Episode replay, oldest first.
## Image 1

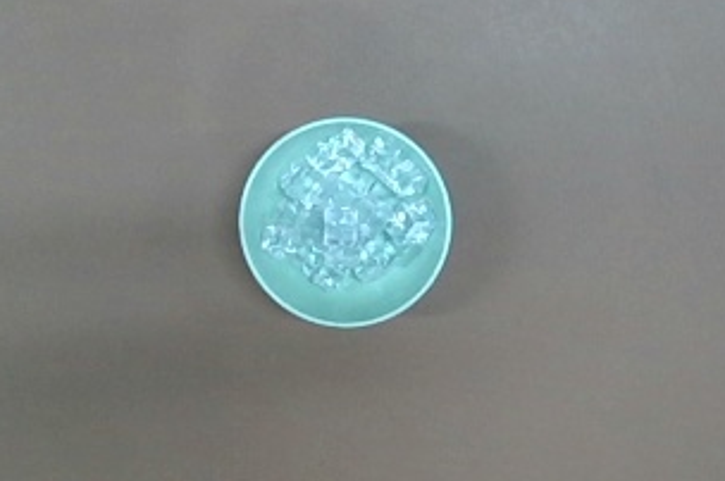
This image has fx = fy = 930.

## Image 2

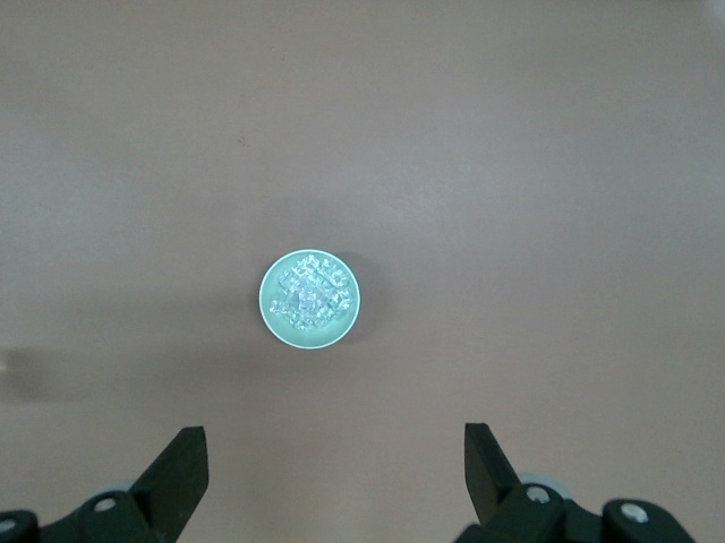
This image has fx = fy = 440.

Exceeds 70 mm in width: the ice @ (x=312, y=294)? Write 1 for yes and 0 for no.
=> 1
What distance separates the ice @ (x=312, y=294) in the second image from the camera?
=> 610 mm.
